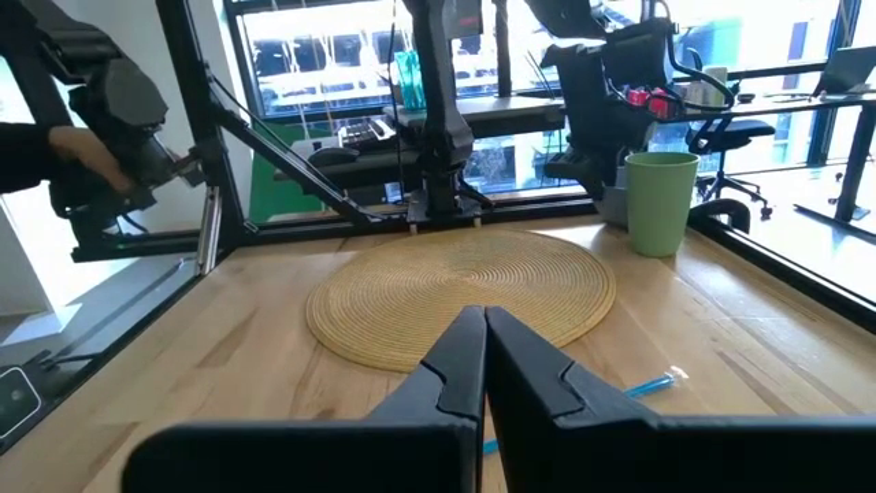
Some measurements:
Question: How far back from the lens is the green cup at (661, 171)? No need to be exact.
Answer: 20 inches.

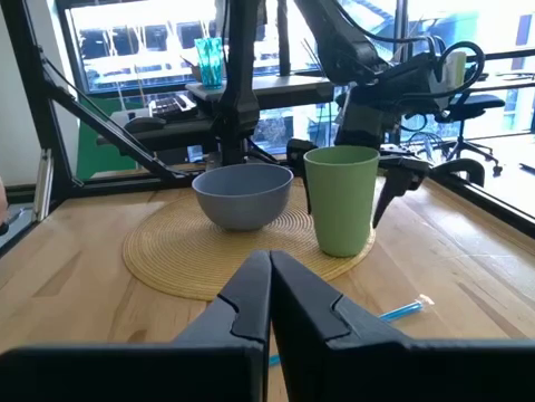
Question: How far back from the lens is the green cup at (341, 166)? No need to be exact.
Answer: 15 inches.

